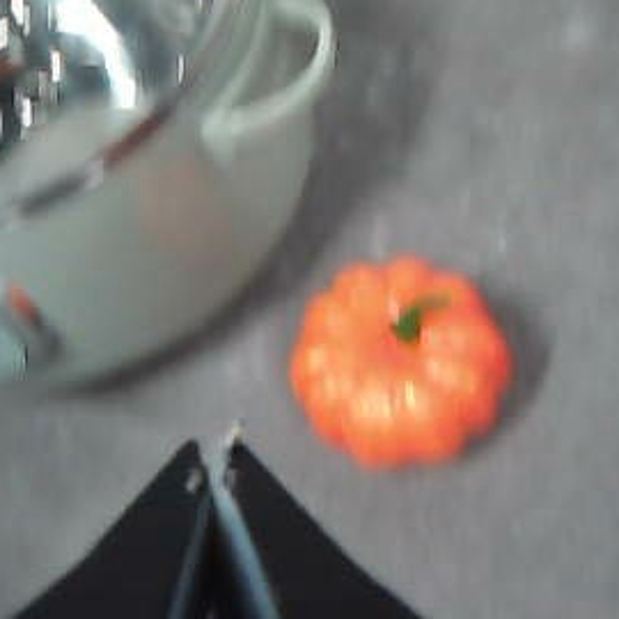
Prompt: Of the two sideways gaps around the pot @ (8, 99), is the gap to the left border the smaller one?
Response: yes

Prompt: If held right in front of the wrist camera, which would block less of the view, the orange pumpkin or the pot @ (8, 99)?
Response: the orange pumpkin

Prompt: The pot @ (8, 99) would end up on which side, left or right, if the picture were turned through 180°?
Response: right

Prompt: When resizing the outline of the orange pumpkin to match the pot @ (8, 99), would a scale factor below 1 be an error?
Response: yes

Prompt: If the arm was aimed at the lid but stopped at the orange pumpkin, on which side of its target did it miss, right or left?
Response: right

Prompt: If the robot grabbed at the view's centre and missed the lid, on which side of the lid did that attempt land, right or left?
Response: right

